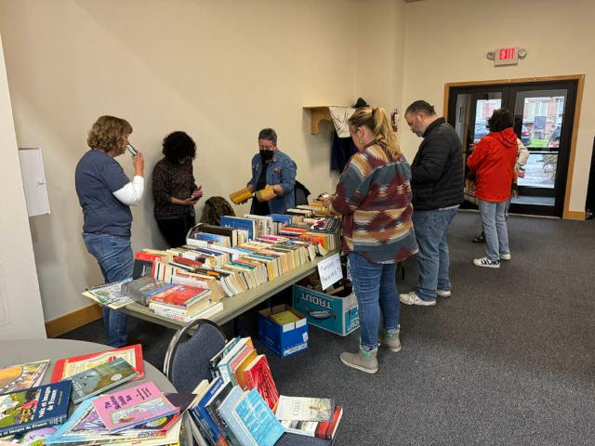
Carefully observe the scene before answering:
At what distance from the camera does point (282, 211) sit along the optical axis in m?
3.81

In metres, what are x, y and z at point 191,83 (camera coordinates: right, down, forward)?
(-0.97, -1.29, 3.92)

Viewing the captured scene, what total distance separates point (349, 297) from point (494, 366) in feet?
3.16

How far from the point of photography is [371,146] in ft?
6.91

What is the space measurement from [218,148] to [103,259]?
209 centimetres

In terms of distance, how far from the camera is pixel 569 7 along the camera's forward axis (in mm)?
5941

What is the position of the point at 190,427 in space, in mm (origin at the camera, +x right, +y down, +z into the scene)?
(-284, 542, 1128)

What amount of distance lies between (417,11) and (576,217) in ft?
13.3

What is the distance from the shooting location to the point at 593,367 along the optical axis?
251 cm

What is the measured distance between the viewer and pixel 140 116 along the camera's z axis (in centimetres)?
351

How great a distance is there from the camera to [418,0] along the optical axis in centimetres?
684

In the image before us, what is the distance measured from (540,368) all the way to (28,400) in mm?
2590

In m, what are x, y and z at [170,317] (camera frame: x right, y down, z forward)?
(-0.53, 0.40, 1.79)

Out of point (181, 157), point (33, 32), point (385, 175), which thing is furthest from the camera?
point (181, 157)

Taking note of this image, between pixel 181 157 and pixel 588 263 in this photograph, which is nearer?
pixel 181 157

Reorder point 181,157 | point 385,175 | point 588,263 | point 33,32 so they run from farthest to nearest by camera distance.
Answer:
point 588,263 → point 181,157 → point 33,32 → point 385,175

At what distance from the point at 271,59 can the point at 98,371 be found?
14.1ft

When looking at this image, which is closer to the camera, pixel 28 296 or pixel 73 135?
pixel 28 296

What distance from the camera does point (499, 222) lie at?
4297 millimetres

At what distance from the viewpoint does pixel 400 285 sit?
12.8ft

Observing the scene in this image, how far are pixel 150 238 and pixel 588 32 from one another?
21.0ft

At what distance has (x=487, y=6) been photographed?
640 centimetres

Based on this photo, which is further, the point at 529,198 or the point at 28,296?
the point at 529,198
